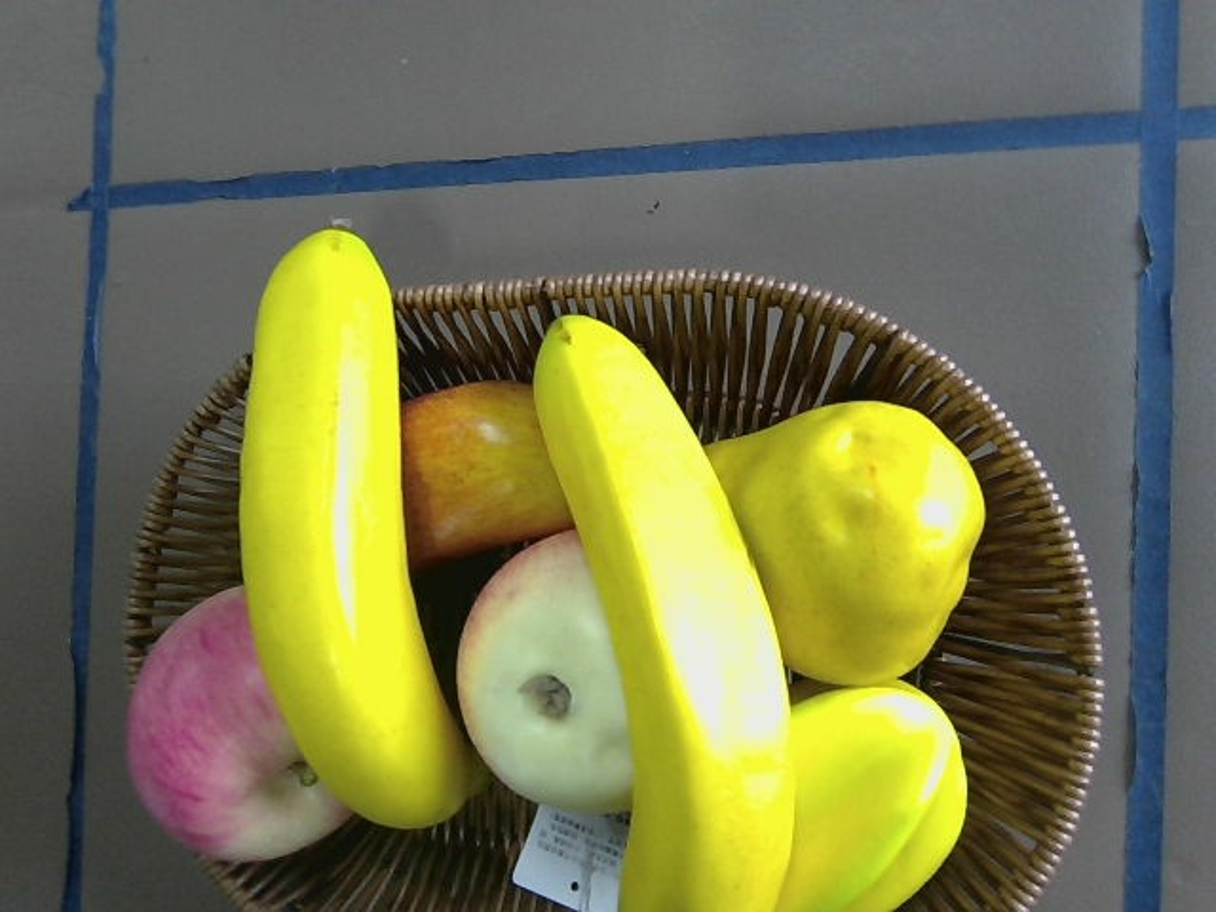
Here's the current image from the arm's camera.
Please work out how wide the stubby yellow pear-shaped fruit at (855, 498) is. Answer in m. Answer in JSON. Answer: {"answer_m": 0.060}
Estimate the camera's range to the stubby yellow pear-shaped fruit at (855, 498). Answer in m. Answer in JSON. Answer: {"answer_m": 0.214}
